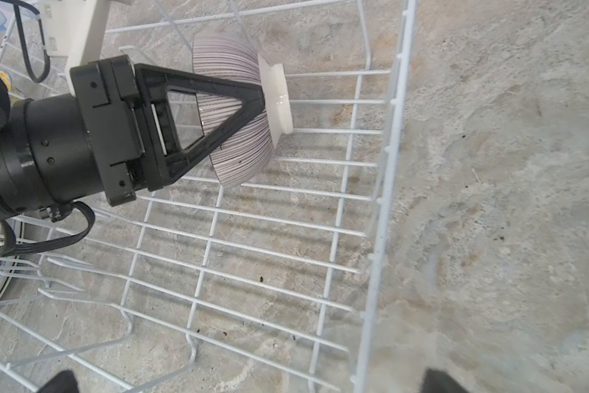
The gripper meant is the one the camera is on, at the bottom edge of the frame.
**Question:** What's the straight-line gap from fingertip to the purple-striped bowl at pixel (248, 156) (cm)?
**Answer:** 17

